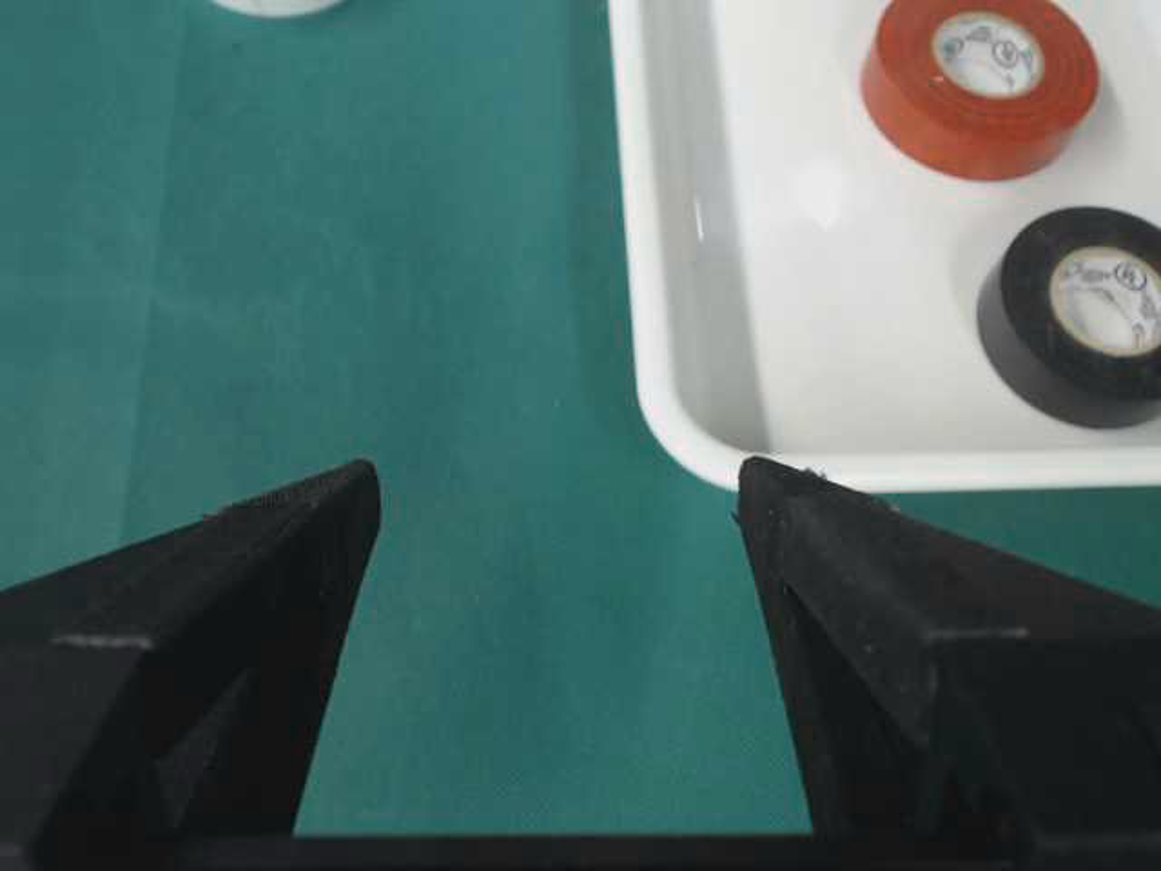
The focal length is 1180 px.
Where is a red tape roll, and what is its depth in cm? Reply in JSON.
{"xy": [982, 89], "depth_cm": 37.8}
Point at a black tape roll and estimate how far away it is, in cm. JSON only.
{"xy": [1071, 303], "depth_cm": 34.4}
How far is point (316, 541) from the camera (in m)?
0.135
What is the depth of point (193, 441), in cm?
33.1
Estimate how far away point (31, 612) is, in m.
0.097
